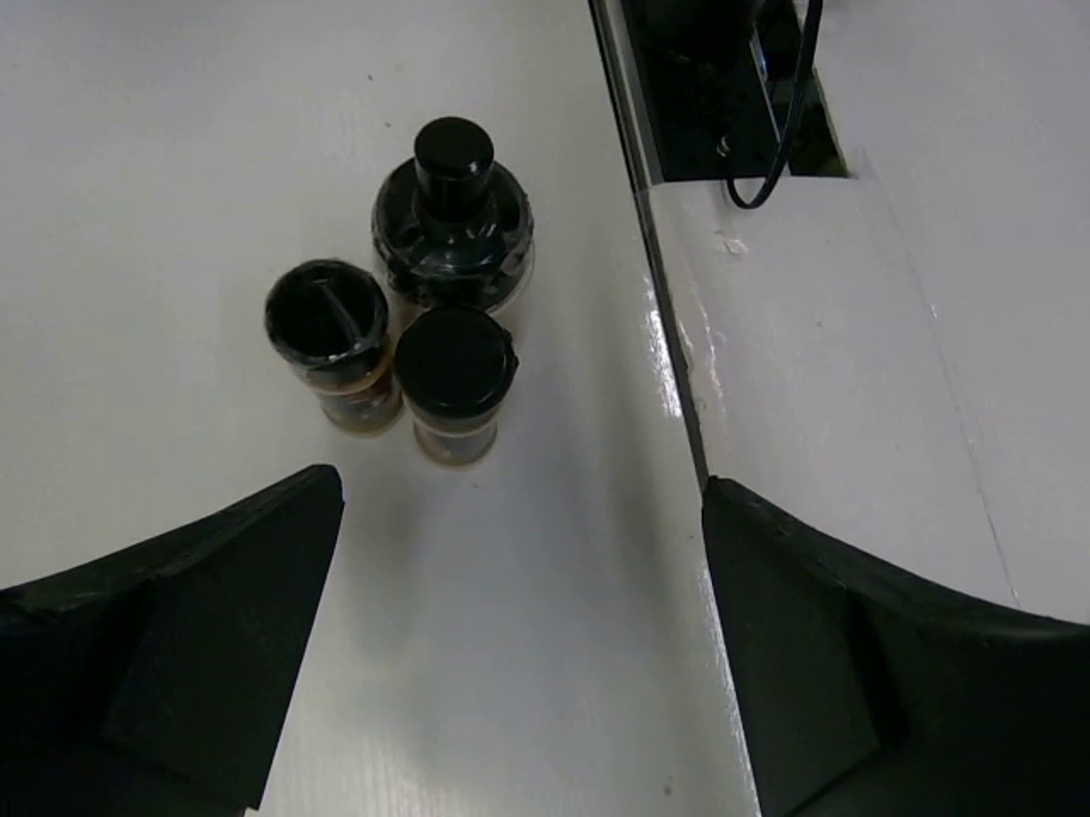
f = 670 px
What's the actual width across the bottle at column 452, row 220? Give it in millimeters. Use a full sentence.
To fit around the bottle at column 452, row 220, the fingers should spread 55 millimeters.
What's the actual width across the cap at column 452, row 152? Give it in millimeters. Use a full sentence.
To fit around the cap at column 452, row 152, the fingers should spread 23 millimeters.
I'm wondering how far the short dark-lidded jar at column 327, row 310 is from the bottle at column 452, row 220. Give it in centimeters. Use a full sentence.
The direct distance between the bottle at column 452, row 220 and the short dark-lidded jar at column 327, row 310 works out to 5.1 centimeters.
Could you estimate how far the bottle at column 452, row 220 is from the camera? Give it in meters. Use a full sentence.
The bottle at column 452, row 220 is at a depth of 0.223 meters.
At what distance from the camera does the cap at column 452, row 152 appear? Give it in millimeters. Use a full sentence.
Relative to the camera, the cap at column 452, row 152 sits at a depth of 203 millimeters.
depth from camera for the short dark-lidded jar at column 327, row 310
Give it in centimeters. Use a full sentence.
The depth of the short dark-lidded jar at column 327, row 310 is 22.3 centimeters.
